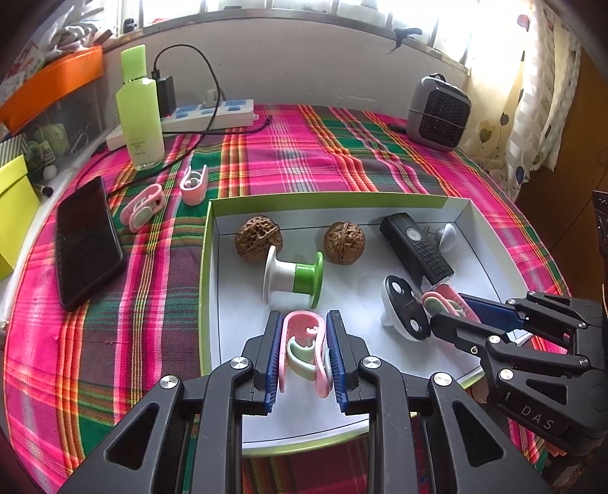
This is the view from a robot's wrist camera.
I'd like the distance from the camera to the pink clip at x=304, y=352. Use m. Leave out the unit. 0.105
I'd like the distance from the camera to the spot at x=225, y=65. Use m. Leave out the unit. 0.344
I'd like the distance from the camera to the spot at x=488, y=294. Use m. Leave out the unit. 0.164
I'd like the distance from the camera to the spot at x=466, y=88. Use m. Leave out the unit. 0.428
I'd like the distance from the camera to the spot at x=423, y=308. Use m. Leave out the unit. 0.141
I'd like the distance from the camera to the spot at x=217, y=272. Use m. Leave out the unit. 0.146
